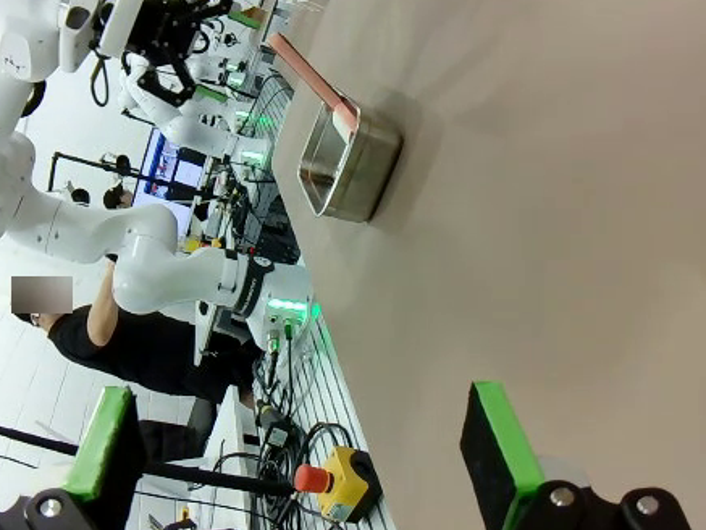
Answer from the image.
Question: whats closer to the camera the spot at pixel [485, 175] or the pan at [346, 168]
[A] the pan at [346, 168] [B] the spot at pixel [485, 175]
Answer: B

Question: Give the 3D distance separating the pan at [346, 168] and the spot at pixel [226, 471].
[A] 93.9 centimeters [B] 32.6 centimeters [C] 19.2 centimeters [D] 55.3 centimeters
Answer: A

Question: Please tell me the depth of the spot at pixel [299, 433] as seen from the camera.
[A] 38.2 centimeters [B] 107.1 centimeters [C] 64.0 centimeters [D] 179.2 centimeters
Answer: B

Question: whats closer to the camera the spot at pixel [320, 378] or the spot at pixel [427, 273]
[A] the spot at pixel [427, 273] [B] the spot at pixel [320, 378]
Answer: A

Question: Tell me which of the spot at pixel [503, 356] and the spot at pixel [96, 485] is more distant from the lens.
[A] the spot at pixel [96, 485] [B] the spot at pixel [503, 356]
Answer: B

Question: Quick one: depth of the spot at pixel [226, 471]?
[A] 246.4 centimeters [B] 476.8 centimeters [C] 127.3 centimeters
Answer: C

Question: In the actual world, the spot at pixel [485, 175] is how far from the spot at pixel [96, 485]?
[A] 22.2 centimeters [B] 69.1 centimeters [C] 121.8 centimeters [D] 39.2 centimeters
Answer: D

